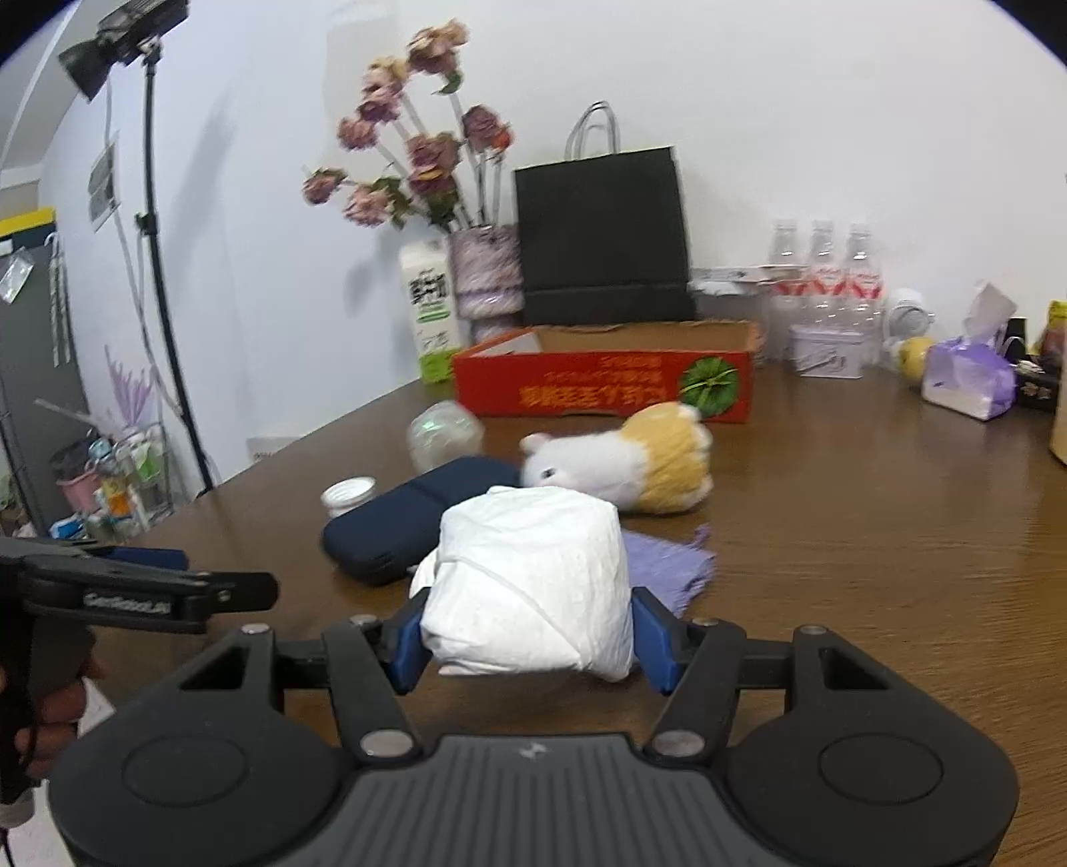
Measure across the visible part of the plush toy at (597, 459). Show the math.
True size ≈ 11.7 cm
Opposite edges: (523, 461), (711, 457)
Size in pixels = √((711 − 523)² + (461 − 457)²) = 188 px
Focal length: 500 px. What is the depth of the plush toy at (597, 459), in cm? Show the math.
Depth = focal length × true size / size in pixels = 500 × 11.7 / 188 = 31.1 cm
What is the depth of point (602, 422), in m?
0.501
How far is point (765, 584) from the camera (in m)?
0.236
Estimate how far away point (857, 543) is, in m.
0.252
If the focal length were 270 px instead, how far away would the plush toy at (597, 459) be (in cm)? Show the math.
Depth = focal length × true size / size in pixels = 270 × 11.7 / 188 = 16.8 cm
